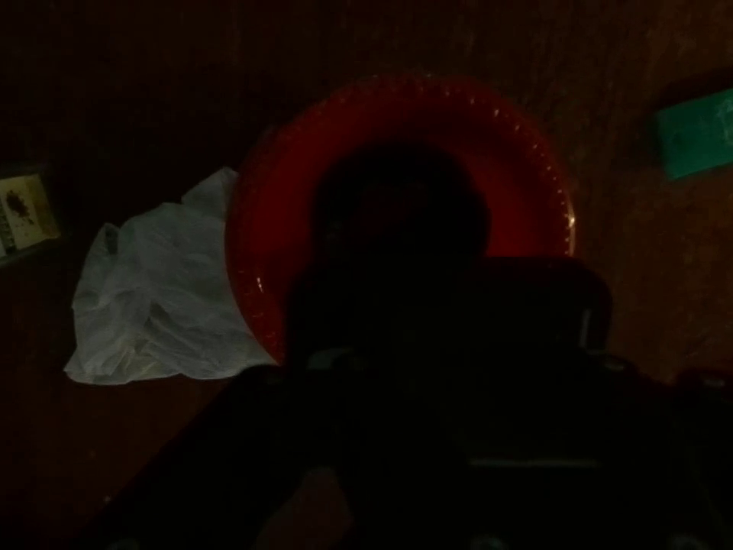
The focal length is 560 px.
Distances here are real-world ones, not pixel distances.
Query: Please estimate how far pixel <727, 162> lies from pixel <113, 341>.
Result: Just about 31.8 centimeters.
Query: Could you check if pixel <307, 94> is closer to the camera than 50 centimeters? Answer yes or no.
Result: Yes
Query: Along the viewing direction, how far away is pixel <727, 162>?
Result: Around 26.5 centimeters.
